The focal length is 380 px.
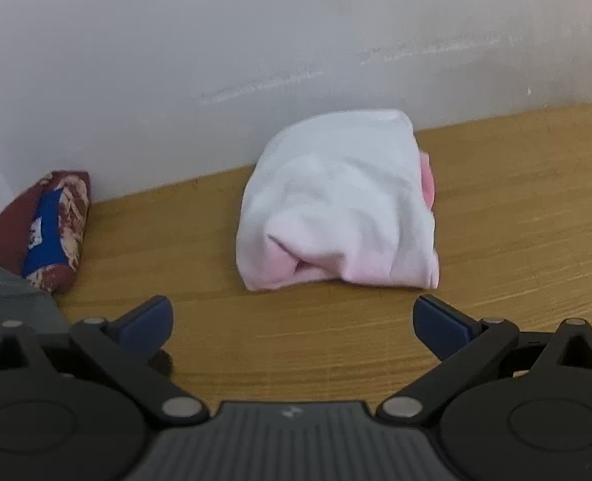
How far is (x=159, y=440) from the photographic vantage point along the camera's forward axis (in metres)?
0.054

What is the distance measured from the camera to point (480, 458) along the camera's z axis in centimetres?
4.7

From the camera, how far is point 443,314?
0.373 ft

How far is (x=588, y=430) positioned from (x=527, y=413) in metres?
0.013

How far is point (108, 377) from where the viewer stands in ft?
0.229

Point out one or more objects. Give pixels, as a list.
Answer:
- blue panel [44, 230]

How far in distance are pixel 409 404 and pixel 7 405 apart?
7.9 cm

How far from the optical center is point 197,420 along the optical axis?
62mm

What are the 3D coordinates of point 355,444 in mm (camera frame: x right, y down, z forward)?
(10, 33, 54)

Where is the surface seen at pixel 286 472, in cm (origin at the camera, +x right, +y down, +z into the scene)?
(-0.1, 3.4, 4.8)

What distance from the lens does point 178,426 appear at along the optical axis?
0.060 meters

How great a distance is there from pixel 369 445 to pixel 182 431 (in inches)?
1.26

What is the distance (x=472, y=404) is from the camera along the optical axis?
0.060 metres

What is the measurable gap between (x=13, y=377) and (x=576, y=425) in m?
0.112

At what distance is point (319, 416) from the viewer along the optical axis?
0.061 meters
